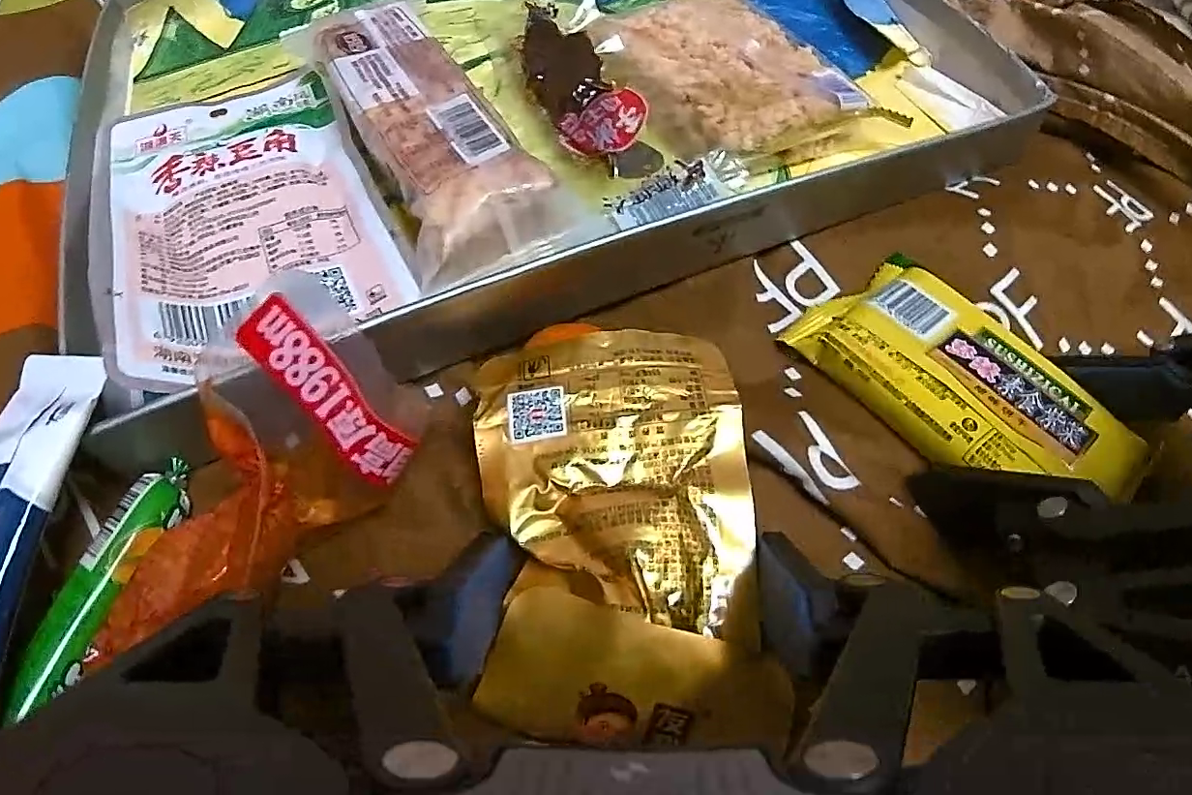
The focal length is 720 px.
Moving the crinkled gold foil snack pouch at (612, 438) over to the yellow pack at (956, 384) requires a horizontal shift in the frame to the right.
The metal tray at (493, 311) is the target; the vertical direction the crinkled gold foil snack pouch needs to travel in the image is up.
In this picture, the yellow pack is positioned, with respect to the metal tray at (493, 311), to the right.
